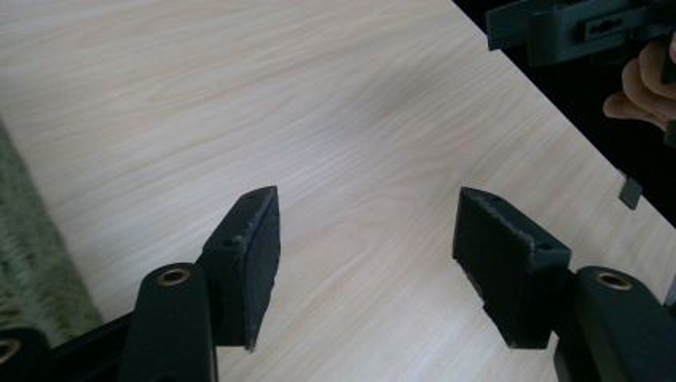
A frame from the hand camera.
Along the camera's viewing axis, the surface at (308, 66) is 332 millimetres out.
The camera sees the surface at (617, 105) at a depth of 228 millimetres.
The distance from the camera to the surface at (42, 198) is 216 millimetres.
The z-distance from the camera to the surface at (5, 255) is 193 millimetres.
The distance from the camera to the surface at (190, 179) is 250 millimetres.
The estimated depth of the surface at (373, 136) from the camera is 320 millimetres.
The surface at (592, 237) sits 352 millimetres from the camera.
